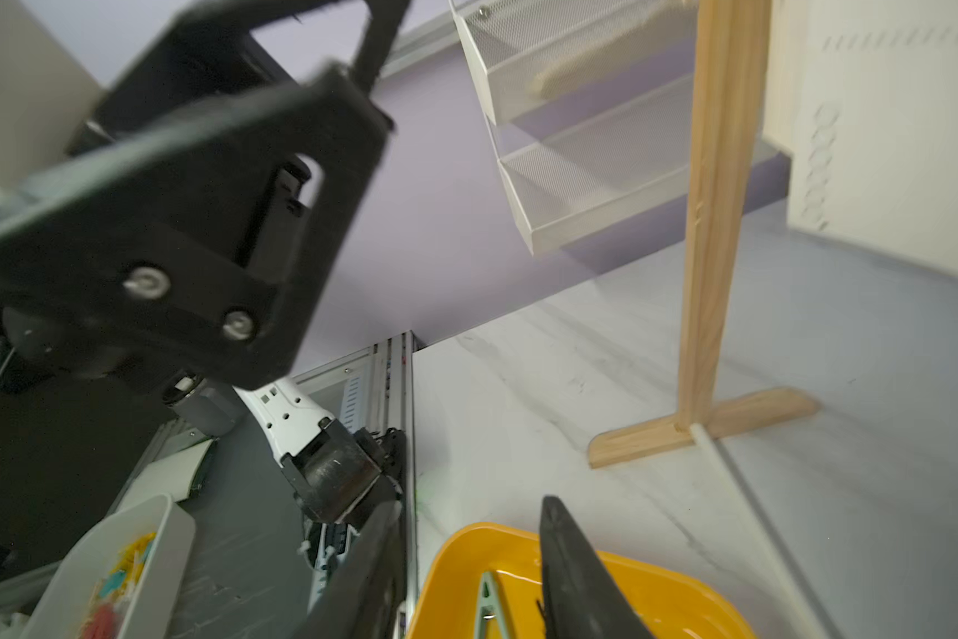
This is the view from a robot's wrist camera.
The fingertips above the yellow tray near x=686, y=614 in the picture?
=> yes
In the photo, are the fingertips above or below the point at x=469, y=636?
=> above
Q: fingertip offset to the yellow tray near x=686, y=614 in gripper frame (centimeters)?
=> 16.6 right; 22.9 down; 9.3 forward
